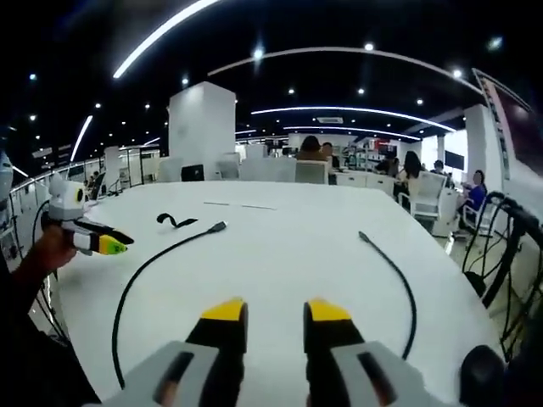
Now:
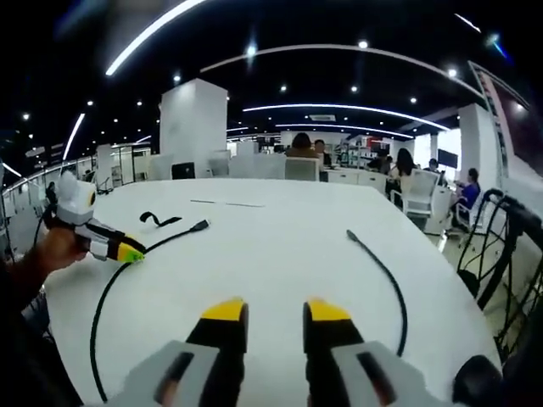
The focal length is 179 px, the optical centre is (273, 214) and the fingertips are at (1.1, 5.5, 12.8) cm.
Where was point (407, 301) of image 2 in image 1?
[416, 300]
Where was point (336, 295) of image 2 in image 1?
[340, 296]
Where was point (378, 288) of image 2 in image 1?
[387, 288]
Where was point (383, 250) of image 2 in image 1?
[393, 251]
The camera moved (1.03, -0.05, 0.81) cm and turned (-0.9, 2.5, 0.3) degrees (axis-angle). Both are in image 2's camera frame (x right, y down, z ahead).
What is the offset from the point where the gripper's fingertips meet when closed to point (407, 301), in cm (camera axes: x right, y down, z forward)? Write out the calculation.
Same point in image 1: (416, 300)
Lens distortion: too large to triangulate
Estimated depth ≈ 15.0 cm
Right of the camera ≈ 16.1 cm
Down from the camera ≈ 10.4 cm
From the fingertips = (right, down, depth) - fingertips = (16.1, 10.4, 15.0) - (1.1, 5.5, 12.8) = (15.0, 4.9, 2.2) cm
Is that point where the fingertips would close? no
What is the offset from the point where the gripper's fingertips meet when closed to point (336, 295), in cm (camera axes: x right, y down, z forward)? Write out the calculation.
Same point in image 1: (340, 296)
Lens distortion: too large to triangulate
Estimated depth ≈ 18.2 cm
Right of the camera ≈ 7.2 cm
Down from the camera ≈ 9.3 cm
From the fingertips = (right, down, depth) - fingertips = (7.2, 9.3, 18.2) - (1.1, 5.5, 12.8) = (6.1, 3.8, 5.4) cm
Is that point where the fingertips would close? no
